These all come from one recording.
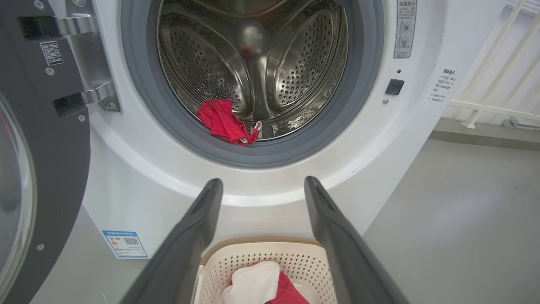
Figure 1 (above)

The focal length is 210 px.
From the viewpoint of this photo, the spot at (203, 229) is 3 inches away.
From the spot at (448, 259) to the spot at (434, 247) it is 2 inches.
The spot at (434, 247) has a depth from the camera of 25 inches.
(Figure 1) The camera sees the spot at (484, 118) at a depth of 57 inches.
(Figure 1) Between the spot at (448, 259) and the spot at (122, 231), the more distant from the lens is the spot at (448, 259).
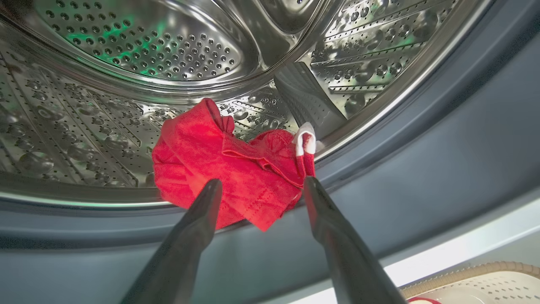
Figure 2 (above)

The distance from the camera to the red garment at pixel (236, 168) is 6 inches.
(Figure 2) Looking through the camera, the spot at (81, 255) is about 5 inches away.
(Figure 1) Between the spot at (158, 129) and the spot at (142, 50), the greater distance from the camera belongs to the spot at (158, 129).
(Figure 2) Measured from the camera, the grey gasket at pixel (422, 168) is 5 inches away.
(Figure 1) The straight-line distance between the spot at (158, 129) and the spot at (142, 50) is 5 inches.
